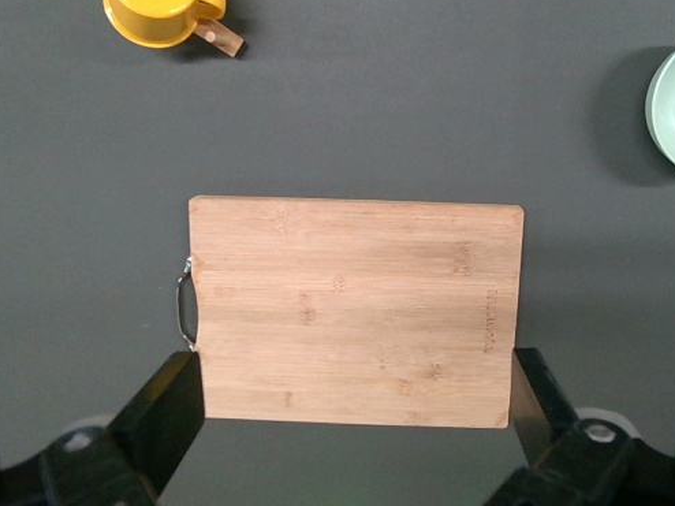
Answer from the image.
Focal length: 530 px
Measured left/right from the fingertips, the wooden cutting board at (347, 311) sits 3.5 cm to the left.
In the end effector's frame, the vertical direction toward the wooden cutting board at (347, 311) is down.
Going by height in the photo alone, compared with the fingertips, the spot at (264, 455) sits lower.
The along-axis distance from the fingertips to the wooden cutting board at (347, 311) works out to 36.6 cm.
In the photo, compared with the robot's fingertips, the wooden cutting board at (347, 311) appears higher.
